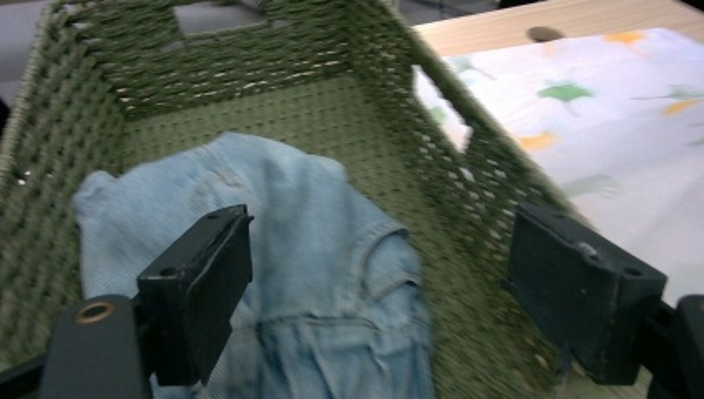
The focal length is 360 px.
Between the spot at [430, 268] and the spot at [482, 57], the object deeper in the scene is the spot at [482, 57].
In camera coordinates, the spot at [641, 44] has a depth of 47.3 cm.
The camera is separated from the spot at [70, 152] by 24.7 cm.
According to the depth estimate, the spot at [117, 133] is 34.2 cm from the camera.
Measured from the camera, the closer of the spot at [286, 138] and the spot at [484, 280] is the spot at [484, 280].
